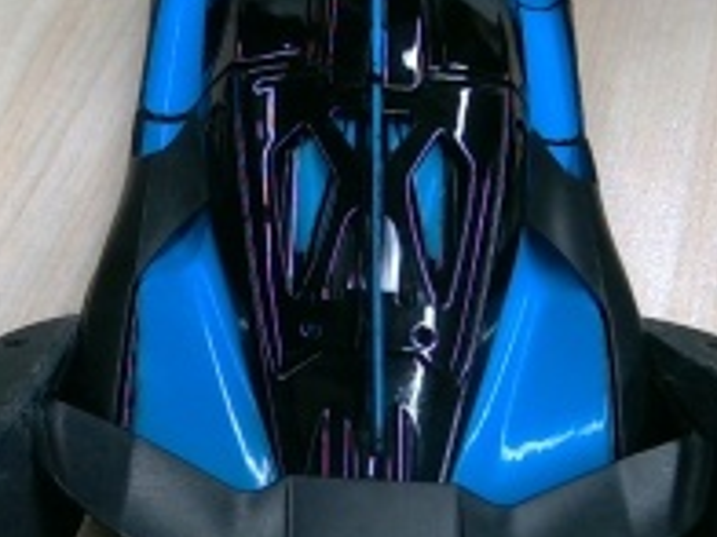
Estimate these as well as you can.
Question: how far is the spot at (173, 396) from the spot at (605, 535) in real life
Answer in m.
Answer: 0.040

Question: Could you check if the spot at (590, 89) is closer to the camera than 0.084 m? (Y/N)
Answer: N

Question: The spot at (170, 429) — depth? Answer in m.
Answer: 0.073

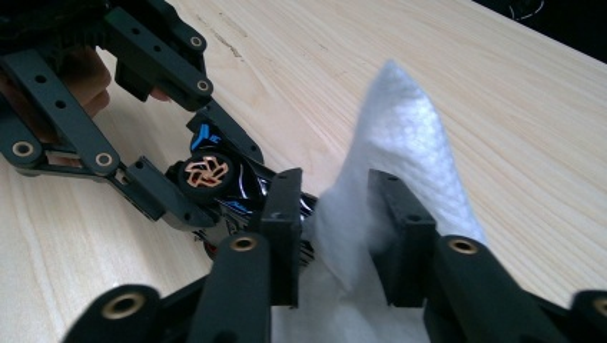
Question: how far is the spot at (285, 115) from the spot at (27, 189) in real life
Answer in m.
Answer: 0.171

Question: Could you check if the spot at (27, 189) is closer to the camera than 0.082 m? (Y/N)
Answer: N

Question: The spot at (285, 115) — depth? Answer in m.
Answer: 0.243

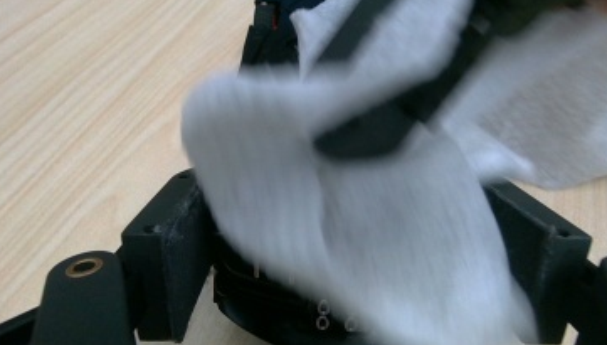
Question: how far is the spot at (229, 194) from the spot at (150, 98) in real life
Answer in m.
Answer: 0.119

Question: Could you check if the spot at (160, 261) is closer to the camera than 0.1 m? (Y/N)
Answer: Y

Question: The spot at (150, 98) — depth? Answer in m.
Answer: 0.164

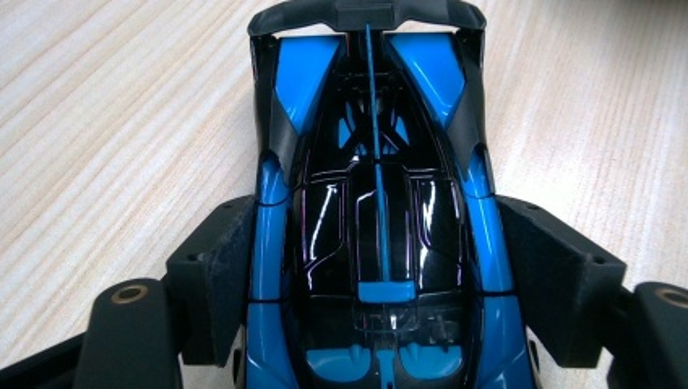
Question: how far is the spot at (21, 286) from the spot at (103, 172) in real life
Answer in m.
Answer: 0.042

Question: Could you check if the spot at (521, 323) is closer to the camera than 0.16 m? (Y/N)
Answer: Y

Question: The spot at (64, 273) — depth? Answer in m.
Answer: 0.109

